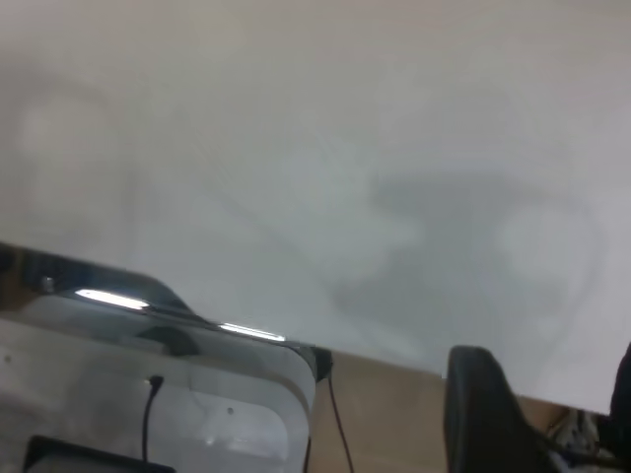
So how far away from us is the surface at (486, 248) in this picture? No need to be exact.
44 cm
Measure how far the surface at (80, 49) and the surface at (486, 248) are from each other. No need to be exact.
33 cm
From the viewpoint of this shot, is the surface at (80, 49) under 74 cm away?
Yes
